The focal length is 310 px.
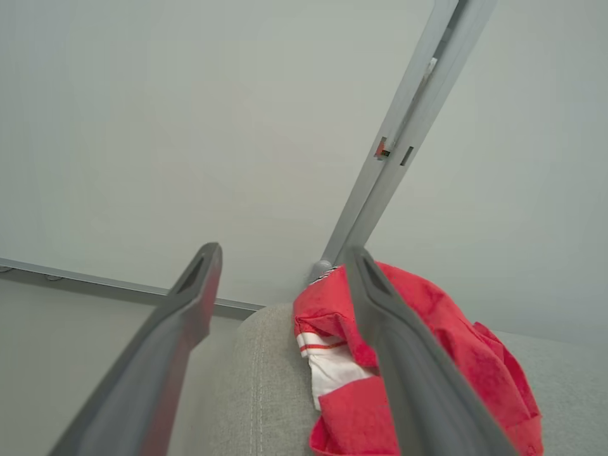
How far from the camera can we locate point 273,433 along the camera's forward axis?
0.785ft

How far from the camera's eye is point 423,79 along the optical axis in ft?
1.641

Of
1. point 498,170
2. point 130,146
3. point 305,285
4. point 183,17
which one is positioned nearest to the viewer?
point 183,17

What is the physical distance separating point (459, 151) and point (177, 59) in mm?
482

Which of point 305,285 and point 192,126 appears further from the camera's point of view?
point 305,285

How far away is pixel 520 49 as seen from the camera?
480 millimetres

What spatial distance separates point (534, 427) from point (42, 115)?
668 mm

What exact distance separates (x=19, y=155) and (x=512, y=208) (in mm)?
895

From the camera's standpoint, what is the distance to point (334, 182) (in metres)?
0.567

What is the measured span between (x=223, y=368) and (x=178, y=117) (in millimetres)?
372

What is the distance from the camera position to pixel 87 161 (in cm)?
48.1

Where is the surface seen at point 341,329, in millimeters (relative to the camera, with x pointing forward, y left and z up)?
(271, -31, -88)

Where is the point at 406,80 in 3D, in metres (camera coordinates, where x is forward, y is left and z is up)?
(0.492, -0.156, 0.227)

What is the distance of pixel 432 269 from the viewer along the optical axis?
70.2cm

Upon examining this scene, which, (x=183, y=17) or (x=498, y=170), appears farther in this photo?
(x=498, y=170)

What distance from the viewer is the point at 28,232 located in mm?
530

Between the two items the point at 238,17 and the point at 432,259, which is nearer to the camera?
the point at 238,17

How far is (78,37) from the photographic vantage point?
0.390 meters

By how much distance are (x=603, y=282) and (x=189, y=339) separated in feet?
3.378

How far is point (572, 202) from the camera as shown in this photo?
646mm

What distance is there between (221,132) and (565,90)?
55.6 centimetres

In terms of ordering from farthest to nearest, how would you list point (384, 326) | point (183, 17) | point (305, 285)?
point (305, 285)
point (183, 17)
point (384, 326)

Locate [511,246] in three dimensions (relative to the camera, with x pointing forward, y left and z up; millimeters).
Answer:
(689, -432, -38)
